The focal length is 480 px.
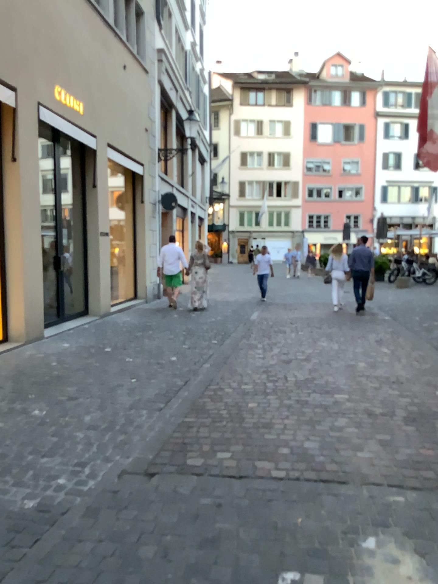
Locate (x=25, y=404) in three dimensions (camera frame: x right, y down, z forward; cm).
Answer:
(-165, 101, 412)

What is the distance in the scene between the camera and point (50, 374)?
16.2 ft

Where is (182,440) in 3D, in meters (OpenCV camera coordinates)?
(-0.25, 1.10, 3.43)

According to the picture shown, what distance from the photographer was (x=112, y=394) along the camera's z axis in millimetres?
4461

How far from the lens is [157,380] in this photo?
488cm

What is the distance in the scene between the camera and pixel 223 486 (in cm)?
273

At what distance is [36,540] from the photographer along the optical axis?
2234mm

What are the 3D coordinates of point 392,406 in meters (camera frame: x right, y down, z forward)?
(1.47, 1.02, 4.07)

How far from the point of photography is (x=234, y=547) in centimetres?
216

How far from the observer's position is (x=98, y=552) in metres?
2.15

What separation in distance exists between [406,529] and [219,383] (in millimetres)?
2676

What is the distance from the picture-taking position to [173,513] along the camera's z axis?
8.03 ft

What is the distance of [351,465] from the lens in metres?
2.98

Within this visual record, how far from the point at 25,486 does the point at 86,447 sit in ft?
2.00

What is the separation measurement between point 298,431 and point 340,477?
2.39 ft
